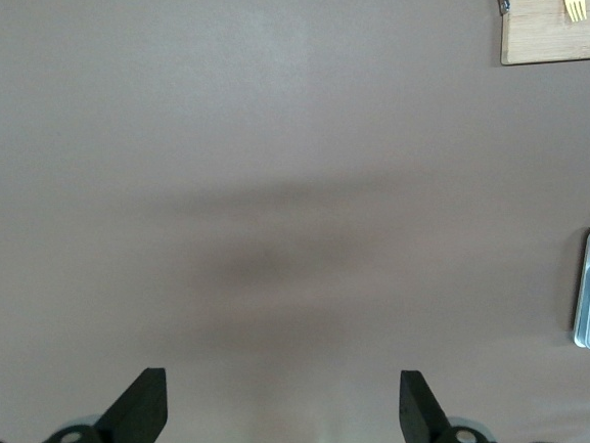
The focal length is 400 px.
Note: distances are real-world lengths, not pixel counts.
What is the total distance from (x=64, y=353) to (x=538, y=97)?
0.76 metres

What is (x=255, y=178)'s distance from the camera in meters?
0.53

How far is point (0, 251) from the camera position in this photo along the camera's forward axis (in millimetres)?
539

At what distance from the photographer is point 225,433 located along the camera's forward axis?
641mm

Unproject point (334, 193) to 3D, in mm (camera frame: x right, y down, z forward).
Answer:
(55, -38, 542)

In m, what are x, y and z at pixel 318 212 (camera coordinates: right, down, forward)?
(0.033, -0.013, 0.548)

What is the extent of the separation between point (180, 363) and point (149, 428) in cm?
50.1

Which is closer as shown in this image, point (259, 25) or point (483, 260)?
point (259, 25)

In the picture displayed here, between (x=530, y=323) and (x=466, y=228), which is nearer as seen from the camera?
(x=466, y=228)

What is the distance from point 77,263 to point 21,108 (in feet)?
0.67

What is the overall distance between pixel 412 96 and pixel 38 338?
0.62 m

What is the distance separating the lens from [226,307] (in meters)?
0.58

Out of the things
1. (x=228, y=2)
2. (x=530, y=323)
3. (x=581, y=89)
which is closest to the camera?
(x=228, y=2)

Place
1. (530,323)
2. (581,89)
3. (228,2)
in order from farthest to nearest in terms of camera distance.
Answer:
(530,323), (581,89), (228,2)

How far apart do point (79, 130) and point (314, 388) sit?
0.50 metres

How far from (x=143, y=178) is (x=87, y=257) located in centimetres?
13.8

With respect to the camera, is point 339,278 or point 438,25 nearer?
point 438,25

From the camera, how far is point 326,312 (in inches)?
23.24

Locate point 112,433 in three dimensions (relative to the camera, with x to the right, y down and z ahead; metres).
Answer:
(-0.053, 0.061, 0.114)

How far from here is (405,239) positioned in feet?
1.86

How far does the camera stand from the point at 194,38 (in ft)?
1.58

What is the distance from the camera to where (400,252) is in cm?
57.1

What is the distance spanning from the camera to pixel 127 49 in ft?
1.58
